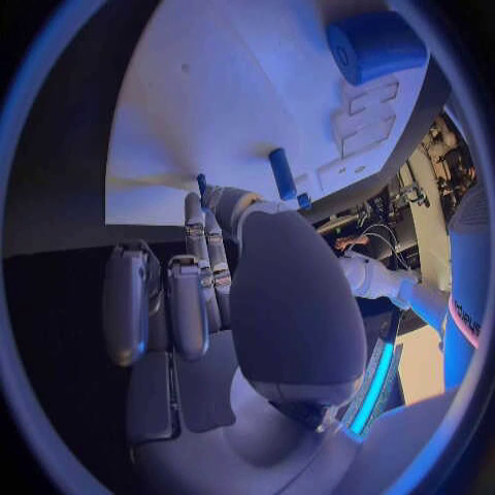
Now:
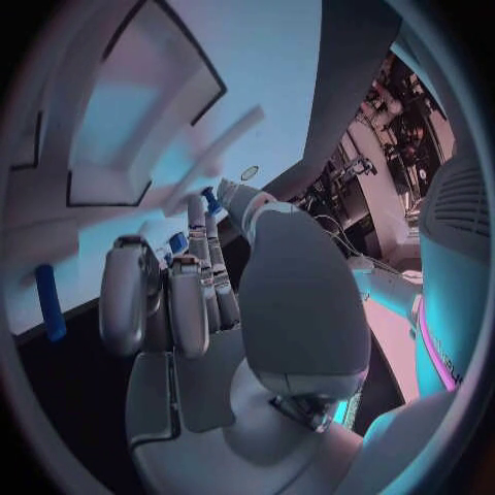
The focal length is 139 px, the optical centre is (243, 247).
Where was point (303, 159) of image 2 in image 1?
[381, 171]
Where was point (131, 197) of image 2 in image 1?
[345, 154]
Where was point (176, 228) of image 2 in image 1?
[309, 189]
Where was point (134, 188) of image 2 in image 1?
[347, 151]
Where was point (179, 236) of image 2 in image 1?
[307, 196]
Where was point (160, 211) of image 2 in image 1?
[318, 171]
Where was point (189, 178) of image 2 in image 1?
[343, 160]
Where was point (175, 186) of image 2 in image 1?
[336, 160]
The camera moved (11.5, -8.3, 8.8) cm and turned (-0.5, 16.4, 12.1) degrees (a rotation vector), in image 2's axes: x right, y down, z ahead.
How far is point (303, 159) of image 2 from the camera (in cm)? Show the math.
Same point in image 1: (381, 171)
Lens distortion: too large to triangulate
Depth ≈ 22.1 cm
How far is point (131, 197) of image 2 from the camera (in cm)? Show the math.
Same point in image 1: (345, 154)
Lens distortion: too large to triangulate
Depth ≈ 5.6 cm
